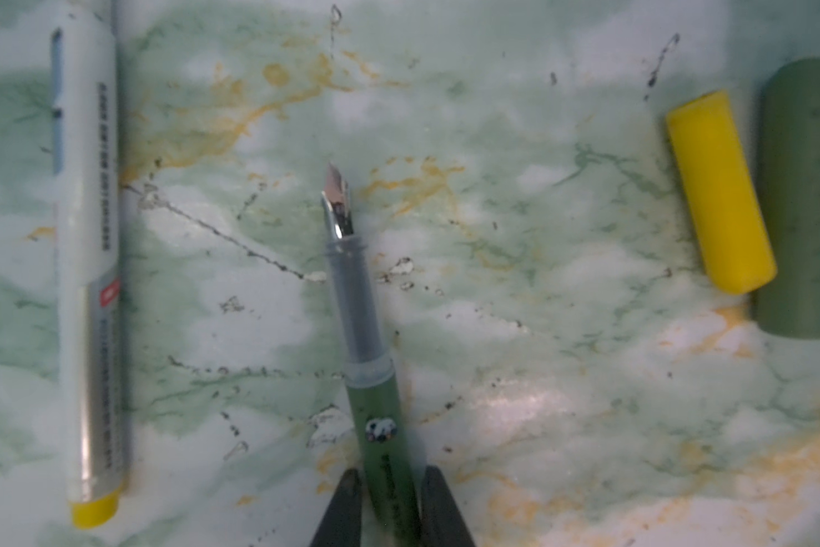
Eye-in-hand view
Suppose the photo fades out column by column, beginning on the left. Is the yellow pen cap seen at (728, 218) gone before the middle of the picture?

No.

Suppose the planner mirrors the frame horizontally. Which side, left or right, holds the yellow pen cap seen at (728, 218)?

Left.

